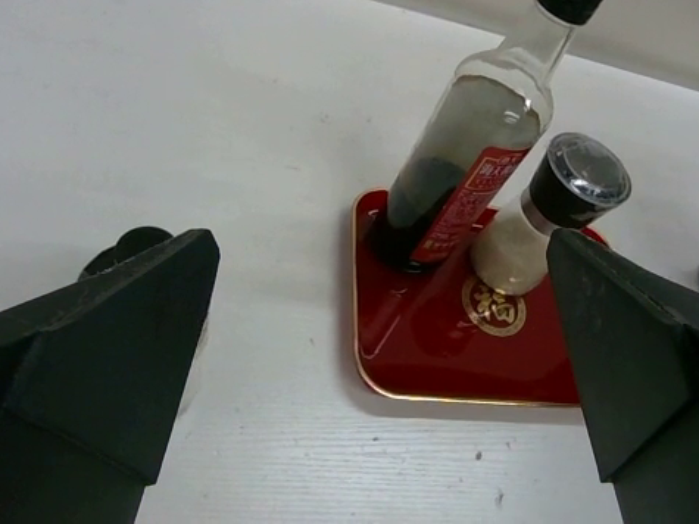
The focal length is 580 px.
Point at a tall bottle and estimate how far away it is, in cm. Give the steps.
Position in the image: (492, 112)
Endpoints: (447, 90), (538, 141)
Apparent size = √((538 - 447)² + (141 - 90)²) = 104 px
Actual size ≈ 6.1 cm
Distance = focal length × actual size / apparent size = 580 × 6.1 / 104 = 34.0 cm
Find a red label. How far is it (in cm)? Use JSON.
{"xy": [495, 164], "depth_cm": 33.8}
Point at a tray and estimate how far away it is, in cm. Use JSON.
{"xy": [436, 336], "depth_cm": 41.2}
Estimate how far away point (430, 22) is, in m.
0.676
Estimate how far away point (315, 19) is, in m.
0.605
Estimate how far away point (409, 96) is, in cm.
57.8
